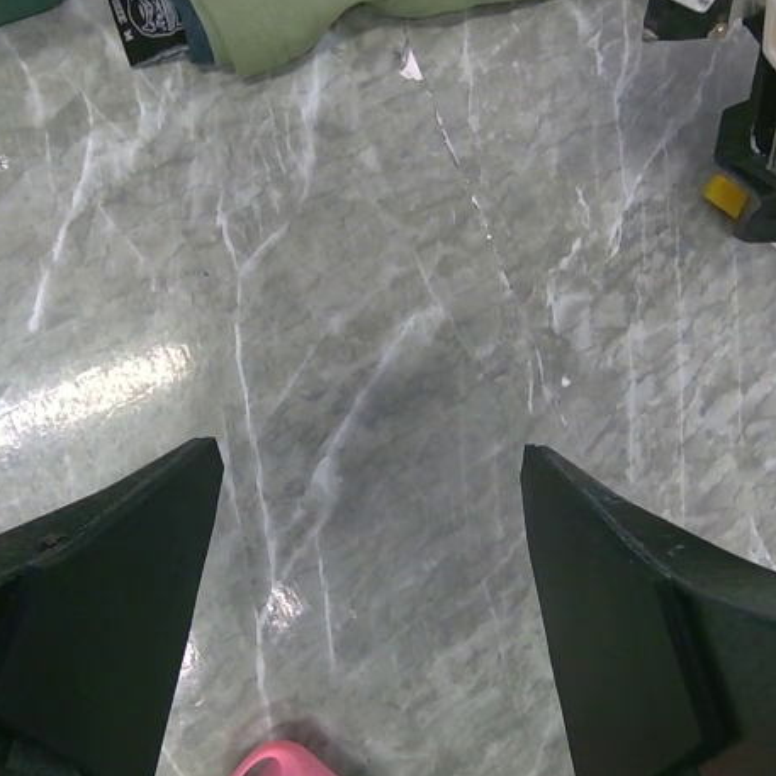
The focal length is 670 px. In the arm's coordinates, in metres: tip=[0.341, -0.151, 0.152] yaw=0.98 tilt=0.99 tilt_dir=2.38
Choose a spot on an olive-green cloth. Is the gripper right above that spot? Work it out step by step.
Olive-green cloth: at (265, 16)
Going straight down, the gripper lands at: (301, 445)
Error right in the picture ≈ -0.022 m
Error up in the picture ≈ 0.172 m
Picture right, in the arm's axes = (cos(yaw), sin(yaw)) = (cos(0.98), sin(0.98)) = (0.557, 0.830)
Picture up, in the arm's axes = (-sin(yaw), cos(yaw)) = (-0.830, 0.557)
Move = error right × picture right + error up × picture up = -0.022 × (0.557, 0.830) + 0.172 × (-0.830, 0.557) = (-0.155, 0.078) m
Goal = tip + move = (0.341, -0.151) + (-0.155, 0.078) = (0.186, -0.073) m
Distance to move = √((-0.155)² + 0.078²) = 0.174 m
Lined up (within 0.02 m)? 0.174 ≥ 0.02, so no
